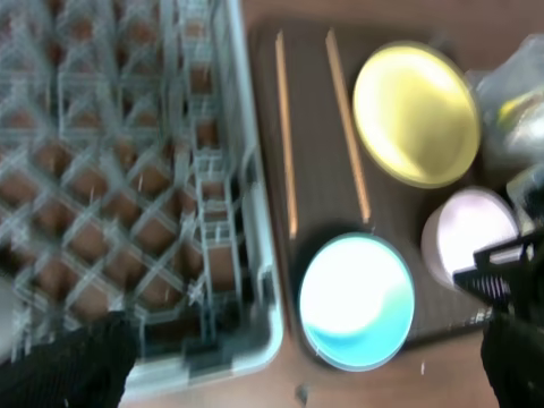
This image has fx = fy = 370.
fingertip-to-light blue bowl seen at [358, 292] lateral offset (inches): 2.3 right
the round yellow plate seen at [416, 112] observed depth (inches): 19.0
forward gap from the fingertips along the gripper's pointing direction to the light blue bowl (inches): 9.5
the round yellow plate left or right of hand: right
